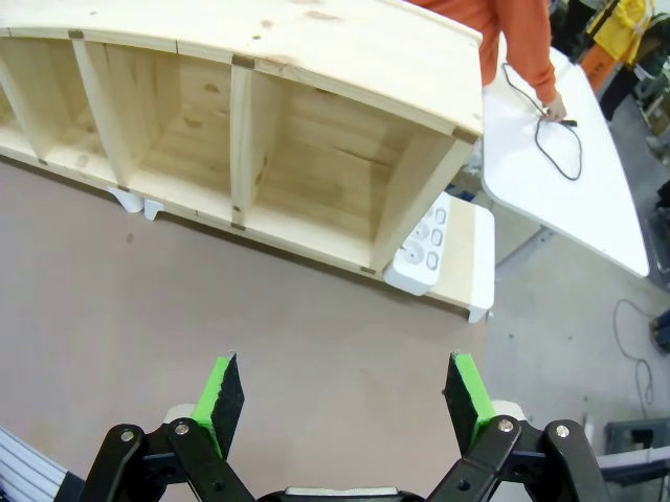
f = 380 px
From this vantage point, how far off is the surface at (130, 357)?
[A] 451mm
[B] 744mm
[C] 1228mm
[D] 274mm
[A]
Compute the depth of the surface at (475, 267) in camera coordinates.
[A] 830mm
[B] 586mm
[B]
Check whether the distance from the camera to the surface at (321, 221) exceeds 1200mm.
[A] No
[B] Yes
[A]
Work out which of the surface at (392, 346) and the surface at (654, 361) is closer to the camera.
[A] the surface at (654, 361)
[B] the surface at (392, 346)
[B]
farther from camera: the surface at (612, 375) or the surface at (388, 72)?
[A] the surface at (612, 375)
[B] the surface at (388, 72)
[A]
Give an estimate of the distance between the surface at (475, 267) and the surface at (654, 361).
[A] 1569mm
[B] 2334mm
[B]
